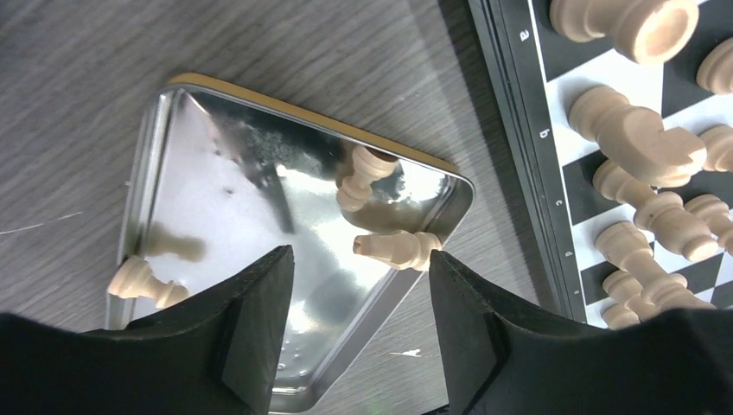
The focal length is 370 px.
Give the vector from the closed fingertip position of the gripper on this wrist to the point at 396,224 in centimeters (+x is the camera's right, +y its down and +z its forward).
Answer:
(1.6, -1.1, 1.6)

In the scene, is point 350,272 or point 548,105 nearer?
point 548,105

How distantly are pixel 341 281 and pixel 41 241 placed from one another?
12.2cm

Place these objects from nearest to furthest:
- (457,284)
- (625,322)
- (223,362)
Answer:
(223,362), (457,284), (625,322)

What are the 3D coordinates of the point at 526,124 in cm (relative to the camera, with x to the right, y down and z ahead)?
(5.2, -2.7, 12.0)

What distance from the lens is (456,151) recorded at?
148 mm

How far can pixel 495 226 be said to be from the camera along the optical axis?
0.18 m

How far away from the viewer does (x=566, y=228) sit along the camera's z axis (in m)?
0.16

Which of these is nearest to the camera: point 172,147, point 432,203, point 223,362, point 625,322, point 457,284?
point 223,362

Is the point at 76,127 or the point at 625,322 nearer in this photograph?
the point at 76,127

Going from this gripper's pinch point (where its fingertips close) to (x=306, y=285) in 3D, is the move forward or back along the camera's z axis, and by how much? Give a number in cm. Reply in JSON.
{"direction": "forward", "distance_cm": 3.3}

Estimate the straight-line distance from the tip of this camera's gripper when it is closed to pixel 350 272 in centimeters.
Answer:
3.4

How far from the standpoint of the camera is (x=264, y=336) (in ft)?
0.35

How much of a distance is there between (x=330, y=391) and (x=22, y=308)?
179mm

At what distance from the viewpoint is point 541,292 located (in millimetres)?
224

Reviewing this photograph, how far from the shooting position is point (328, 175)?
144mm

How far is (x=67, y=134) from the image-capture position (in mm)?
119

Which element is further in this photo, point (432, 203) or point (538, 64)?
point (432, 203)

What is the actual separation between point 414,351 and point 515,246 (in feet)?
0.33

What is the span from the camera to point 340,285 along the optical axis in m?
0.19

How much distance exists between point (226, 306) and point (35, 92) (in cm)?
9.1

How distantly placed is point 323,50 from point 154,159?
2.72 inches

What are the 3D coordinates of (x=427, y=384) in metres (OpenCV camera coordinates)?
(0.045, 0.131, 0.277)

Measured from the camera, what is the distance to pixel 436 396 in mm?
295

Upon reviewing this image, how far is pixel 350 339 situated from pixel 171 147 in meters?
0.14

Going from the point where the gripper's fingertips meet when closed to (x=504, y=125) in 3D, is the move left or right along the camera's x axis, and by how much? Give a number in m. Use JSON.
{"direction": "right", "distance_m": 0.047}

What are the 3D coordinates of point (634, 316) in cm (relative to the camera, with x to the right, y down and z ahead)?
(14.5, 5.9, 20.1)
